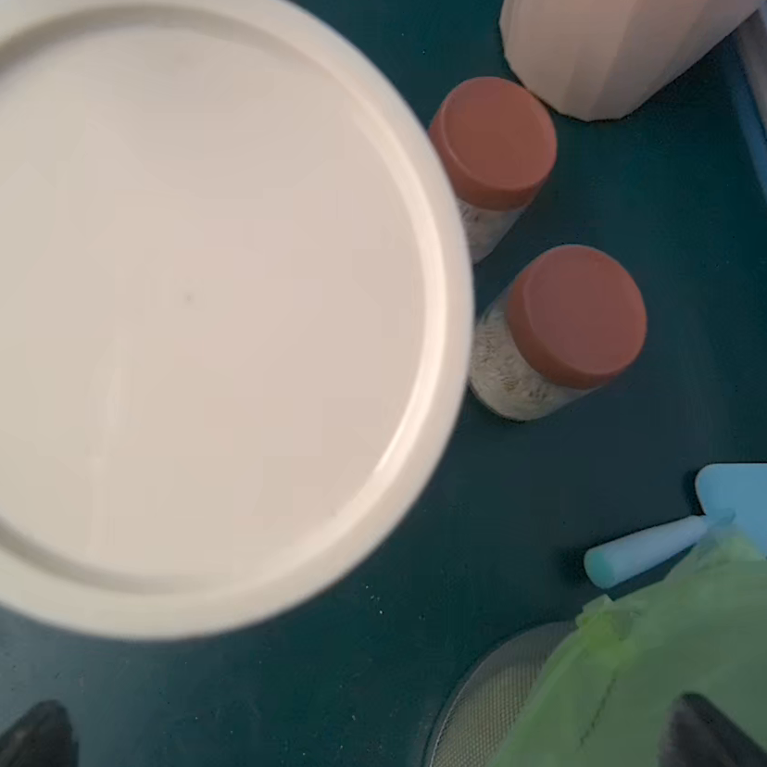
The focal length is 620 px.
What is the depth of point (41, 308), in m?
0.076
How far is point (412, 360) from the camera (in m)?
0.089
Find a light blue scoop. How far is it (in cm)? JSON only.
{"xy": [762, 498], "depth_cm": 47.8}
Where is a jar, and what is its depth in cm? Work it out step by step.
Position in the image: (565, 329)
Edges: (509, 285), (598, 387)
Size in pixels = √((598 - 509)² + (387 - 285)²) = 135 px
Physical size ≈ 7.7 cm
Depth = focal length · physical size / size in pixels = 620 · 7.7 / 135 = 35.4 cm
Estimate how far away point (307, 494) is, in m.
0.082
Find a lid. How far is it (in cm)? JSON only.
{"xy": [139, 270], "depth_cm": 8.0}
